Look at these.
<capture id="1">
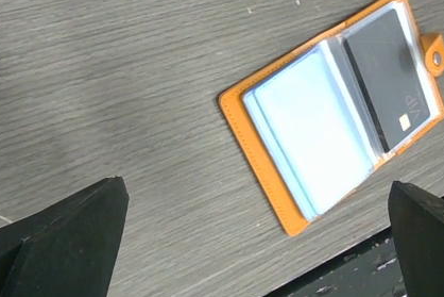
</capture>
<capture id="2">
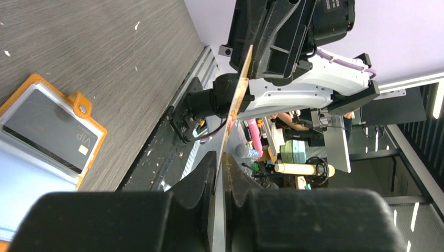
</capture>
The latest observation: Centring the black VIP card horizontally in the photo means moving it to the right.
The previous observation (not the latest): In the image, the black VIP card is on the right.
